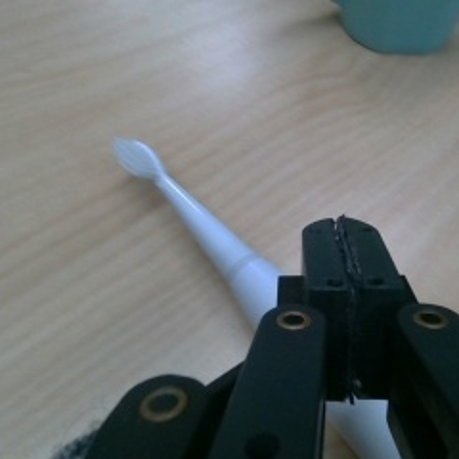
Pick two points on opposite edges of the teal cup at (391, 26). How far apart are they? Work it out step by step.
True size ≈ 6.3 cm
Edge pixels: (345, 26), (454, 26)
Size in pixels = 454 - 345 = 109 px
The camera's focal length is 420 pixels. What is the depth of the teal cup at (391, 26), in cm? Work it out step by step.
Depth = focal length × true size / size in pixels = 420 × 6.3 / 109 = 24.3 cm
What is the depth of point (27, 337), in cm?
15.0
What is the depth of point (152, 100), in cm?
21.7
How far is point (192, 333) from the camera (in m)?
0.155
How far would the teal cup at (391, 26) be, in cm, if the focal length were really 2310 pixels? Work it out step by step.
Depth = focal length × true size / size in pixels = 2310 × 6.3 / 109 = 133.5 cm
